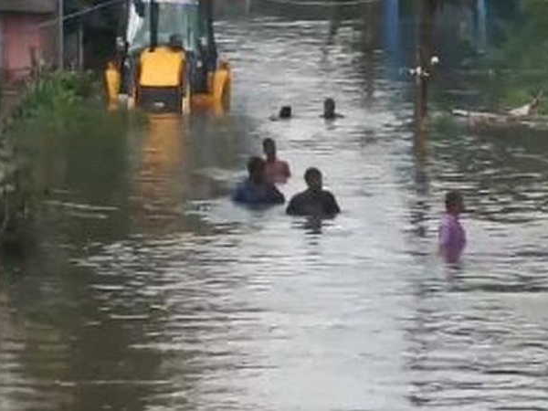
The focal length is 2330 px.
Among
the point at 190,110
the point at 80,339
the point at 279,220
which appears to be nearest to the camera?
the point at 80,339

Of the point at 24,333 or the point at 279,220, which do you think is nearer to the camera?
the point at 24,333

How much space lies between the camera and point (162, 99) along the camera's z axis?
134 feet

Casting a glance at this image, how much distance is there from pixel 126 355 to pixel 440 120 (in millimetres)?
20955

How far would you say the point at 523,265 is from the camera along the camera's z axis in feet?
78.4

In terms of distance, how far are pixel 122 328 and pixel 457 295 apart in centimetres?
367

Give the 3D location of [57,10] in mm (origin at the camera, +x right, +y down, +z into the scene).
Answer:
(-4377, -3952, 47209)

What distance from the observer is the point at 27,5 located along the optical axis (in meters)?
47.5

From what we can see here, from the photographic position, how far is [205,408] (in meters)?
16.2

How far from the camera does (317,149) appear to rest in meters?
35.2

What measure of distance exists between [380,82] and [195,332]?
27.3m

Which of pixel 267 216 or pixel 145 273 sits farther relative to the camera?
pixel 267 216

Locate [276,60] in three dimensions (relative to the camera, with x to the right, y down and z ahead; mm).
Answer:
(50, -3198, 51503)

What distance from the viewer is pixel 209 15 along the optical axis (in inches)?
1807

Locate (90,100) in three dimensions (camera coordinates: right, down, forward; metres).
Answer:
(-3.25, -1.87, 41.38)

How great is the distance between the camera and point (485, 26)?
201 ft

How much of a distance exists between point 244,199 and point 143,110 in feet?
40.0

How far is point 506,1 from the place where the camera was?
208 ft

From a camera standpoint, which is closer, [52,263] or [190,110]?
[52,263]

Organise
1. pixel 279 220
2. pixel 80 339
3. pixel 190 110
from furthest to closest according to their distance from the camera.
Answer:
pixel 190 110 > pixel 279 220 > pixel 80 339

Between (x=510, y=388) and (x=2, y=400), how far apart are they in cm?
368

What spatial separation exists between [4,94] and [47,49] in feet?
22.0

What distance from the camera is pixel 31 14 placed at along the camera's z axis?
47922 mm
